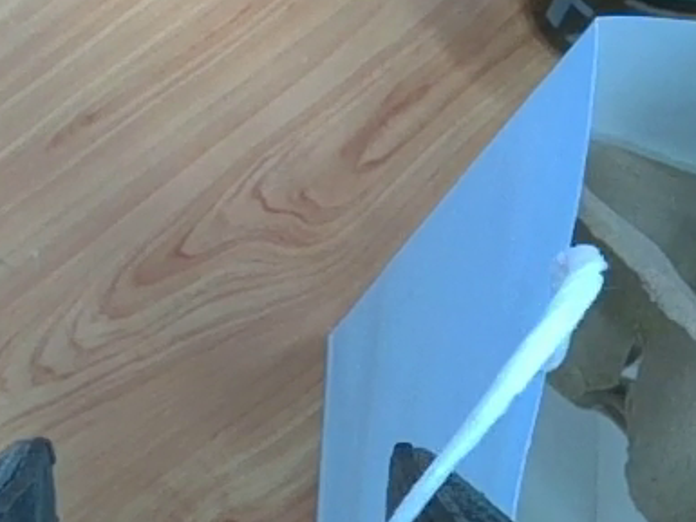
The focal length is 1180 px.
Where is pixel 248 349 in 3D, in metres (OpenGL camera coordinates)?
(-0.041, -0.036, -0.465)

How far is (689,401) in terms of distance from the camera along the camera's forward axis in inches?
8.34

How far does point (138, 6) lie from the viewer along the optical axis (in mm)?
496

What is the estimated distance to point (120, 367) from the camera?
454 millimetres

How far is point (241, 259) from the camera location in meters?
0.475

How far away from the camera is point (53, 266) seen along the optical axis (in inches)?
18.10

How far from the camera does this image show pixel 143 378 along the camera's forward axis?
0.454 meters

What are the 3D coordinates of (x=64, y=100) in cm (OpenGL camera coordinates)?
(-11.8, 6.6, -47.9)

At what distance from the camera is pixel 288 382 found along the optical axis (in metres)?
0.465

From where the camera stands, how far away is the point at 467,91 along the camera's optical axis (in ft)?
1.686

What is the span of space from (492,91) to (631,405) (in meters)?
0.301

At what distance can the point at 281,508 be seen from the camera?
451mm

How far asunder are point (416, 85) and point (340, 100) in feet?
0.111

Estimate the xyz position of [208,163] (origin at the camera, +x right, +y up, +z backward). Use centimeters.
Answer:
(-5.8, 4.0, -48.3)
